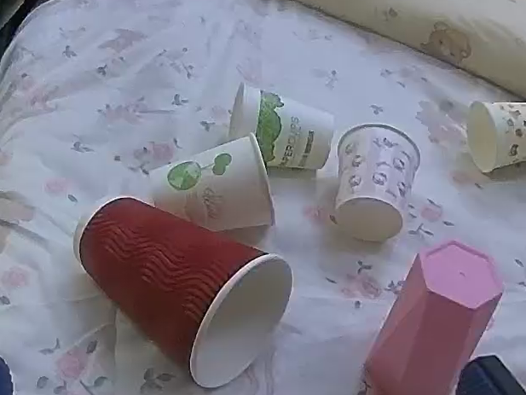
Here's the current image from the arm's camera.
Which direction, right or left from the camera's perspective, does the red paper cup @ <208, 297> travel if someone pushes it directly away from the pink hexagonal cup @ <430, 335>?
Left.
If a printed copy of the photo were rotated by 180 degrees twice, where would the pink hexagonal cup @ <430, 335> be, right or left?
Right.
